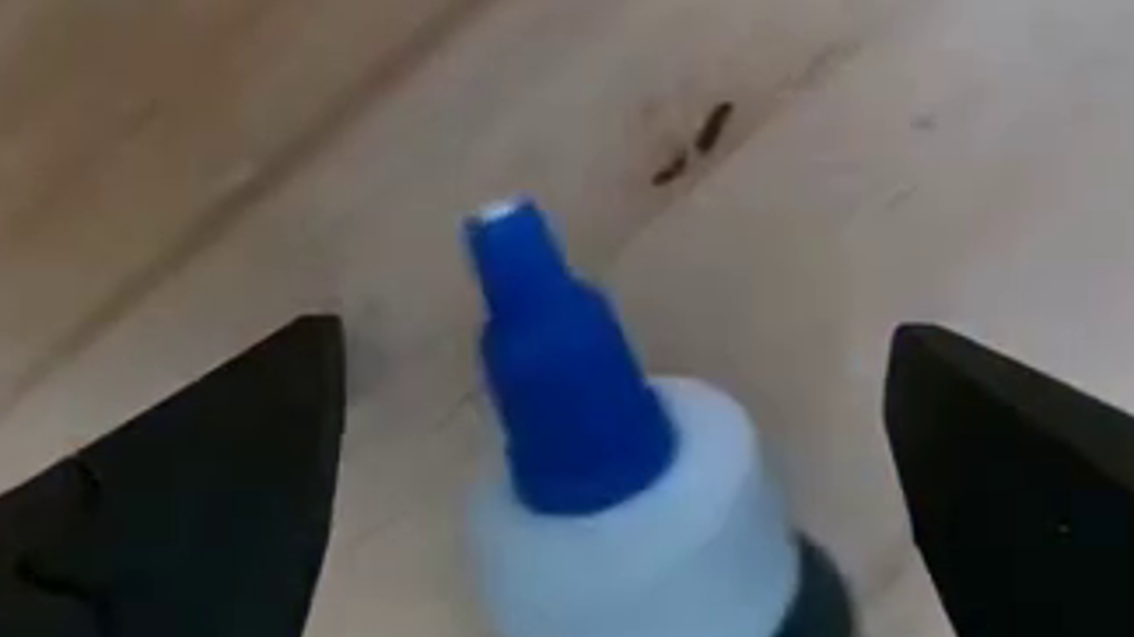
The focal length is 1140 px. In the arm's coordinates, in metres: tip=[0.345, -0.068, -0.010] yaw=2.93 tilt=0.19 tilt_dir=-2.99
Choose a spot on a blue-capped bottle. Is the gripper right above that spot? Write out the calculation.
Blue-capped bottle: pixel (614, 484)
Where the gripper would land: (622, 368)
Offset right in the image ≈ -0.004 m
Offset up in the image ≈ -0.005 m
Image right, in the arm's axes = (cos(yaw), sin(yaw)) = (cos(2.93), sin(2.93)) = (-0.978, 0.210)
Image up, in the arm's axes = (-sin(yaw), cos(yaw)) = (-0.210, -0.978)
Move = offset right * image right + offset up * image up = -0.004 * (-0.978, 0.210) + (-0.005) * (-0.210, -0.978) = (0.005, 0.004) m
Goal = tip + move = (0.345, -0.068) + (0.005, 0.004) = (0.350, -0.064) m
Length of the move = sqrt(0.005^2 + 0.004^2) = 0.006 m
Lined up (within 0.02 m)? 0.006 < 0.02, so yes
